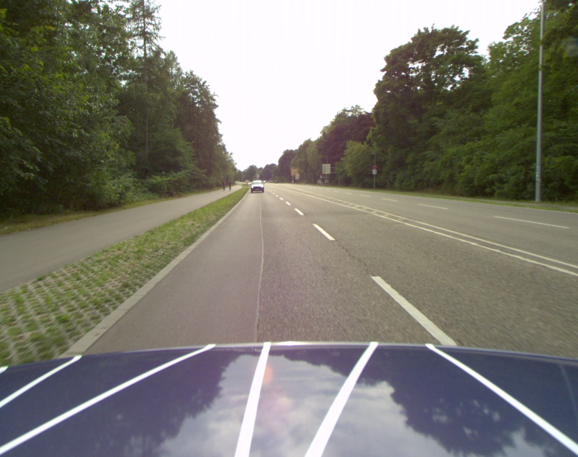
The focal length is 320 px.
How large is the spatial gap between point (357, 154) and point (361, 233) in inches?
1628

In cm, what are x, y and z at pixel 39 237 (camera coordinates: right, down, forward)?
(-765, 26, 928)

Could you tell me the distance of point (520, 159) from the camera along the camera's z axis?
21.3 meters

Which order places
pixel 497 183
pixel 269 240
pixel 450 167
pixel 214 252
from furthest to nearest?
pixel 450 167 > pixel 497 183 > pixel 269 240 > pixel 214 252

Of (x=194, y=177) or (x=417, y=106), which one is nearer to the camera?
(x=417, y=106)

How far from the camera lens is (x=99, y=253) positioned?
741 cm

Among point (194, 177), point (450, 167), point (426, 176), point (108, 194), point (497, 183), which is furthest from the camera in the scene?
point (194, 177)

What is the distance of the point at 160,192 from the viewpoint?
25951 mm

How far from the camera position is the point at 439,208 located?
15.8 m

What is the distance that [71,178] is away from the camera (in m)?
13.1

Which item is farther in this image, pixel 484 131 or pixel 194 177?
pixel 194 177

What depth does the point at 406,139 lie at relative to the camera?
40.6 metres

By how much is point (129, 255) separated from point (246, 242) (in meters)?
2.92

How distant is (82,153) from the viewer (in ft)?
46.0

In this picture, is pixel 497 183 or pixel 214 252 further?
pixel 497 183

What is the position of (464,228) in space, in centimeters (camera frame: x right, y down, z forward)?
(507, -5, 970)

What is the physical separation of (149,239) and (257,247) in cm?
344

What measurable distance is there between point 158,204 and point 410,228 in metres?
17.1

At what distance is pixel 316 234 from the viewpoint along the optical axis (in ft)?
29.8

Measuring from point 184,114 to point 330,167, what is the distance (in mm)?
36869

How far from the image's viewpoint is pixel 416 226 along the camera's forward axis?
404 inches

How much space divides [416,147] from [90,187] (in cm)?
3699

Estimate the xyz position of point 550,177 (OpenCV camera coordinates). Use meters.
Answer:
(15.49, -3.15, 19.71)
